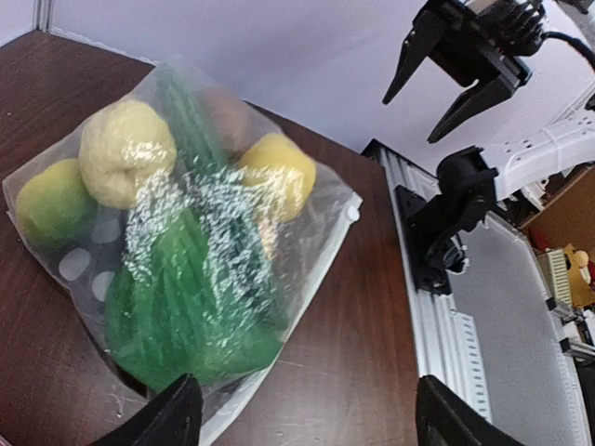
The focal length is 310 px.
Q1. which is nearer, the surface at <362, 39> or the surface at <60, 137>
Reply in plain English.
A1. Of the surface at <362, 39> and the surface at <60, 137>, the shallower in depth is the surface at <60, 137>.

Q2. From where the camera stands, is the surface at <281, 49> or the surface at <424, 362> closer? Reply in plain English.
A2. The nearer to the camera, of the surface at <281, 49> and the surface at <424, 362>, is the surface at <424, 362>.

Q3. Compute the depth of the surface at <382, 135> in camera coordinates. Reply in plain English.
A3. From where the picture was taken, the surface at <382, 135> is about 570mm away.

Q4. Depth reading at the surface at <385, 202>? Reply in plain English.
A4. From the lens, the surface at <385, 202> is about 475mm away.

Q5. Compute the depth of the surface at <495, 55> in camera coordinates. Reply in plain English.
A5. Along the camera's viewing axis, the surface at <495, 55> is 180mm out.

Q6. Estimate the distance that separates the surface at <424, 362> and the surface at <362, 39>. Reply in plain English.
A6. The vector from the surface at <424, 362> to the surface at <362, 39> has a length of 475mm.

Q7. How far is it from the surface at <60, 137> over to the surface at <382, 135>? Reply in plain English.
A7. From the surface at <60, 137> to the surface at <382, 135> it is 524mm.

